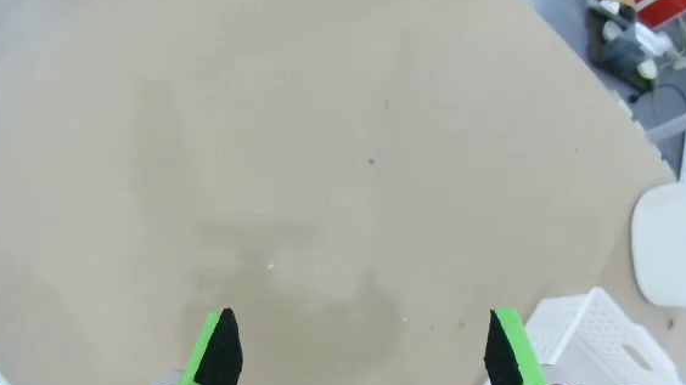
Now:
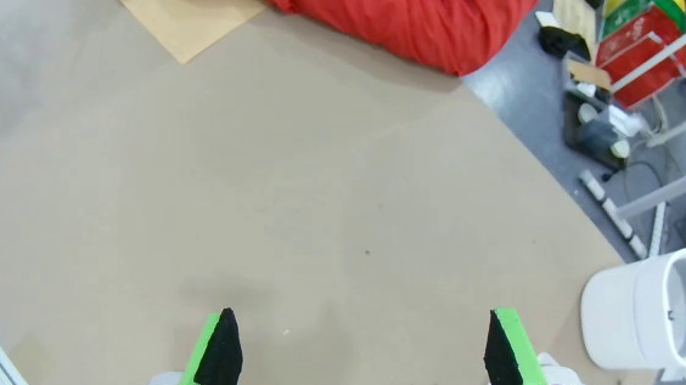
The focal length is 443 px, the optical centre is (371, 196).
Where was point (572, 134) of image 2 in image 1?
[597, 52]
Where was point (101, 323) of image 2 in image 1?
[47, 268]
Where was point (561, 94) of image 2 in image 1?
[584, 10]
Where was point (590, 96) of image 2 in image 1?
[614, 13]
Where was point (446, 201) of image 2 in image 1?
[468, 96]
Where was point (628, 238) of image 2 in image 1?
hidden
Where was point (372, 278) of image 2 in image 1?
[377, 193]
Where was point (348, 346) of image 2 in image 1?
[348, 282]
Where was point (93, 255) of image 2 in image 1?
[35, 187]
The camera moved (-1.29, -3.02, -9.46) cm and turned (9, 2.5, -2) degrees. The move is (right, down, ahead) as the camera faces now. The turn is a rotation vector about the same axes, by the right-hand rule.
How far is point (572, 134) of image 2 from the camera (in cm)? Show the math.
In image 1: (597, 52)
Lens distortion: too large to triangulate
Estimated depth ~ 176.9 cm
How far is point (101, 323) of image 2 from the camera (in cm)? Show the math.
In image 1: (47, 268)
Lens distortion: too large to triangulate
Estimated depth ~ 34.2 cm
